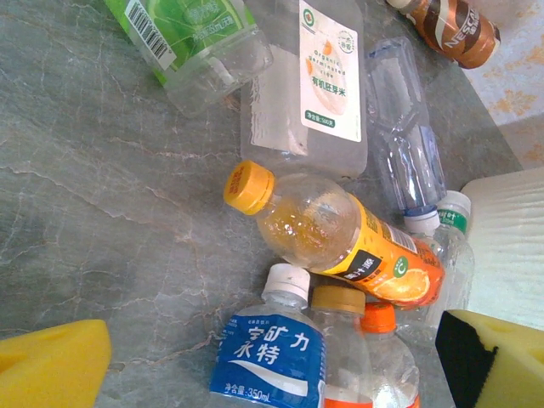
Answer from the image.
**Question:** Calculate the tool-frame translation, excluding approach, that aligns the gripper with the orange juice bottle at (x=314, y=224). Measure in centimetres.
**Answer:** right by 2.6, then down by 3.0

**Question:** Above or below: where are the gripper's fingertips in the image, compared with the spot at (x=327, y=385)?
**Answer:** above

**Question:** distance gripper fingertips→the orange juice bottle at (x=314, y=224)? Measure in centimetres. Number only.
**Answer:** 11.9

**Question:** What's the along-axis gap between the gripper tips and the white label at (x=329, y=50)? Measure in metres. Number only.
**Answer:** 0.188

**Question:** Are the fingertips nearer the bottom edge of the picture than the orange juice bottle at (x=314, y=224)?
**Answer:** yes

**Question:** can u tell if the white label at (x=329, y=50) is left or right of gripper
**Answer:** right

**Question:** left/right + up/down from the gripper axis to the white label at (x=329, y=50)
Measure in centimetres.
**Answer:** right by 3.9, then up by 6.8

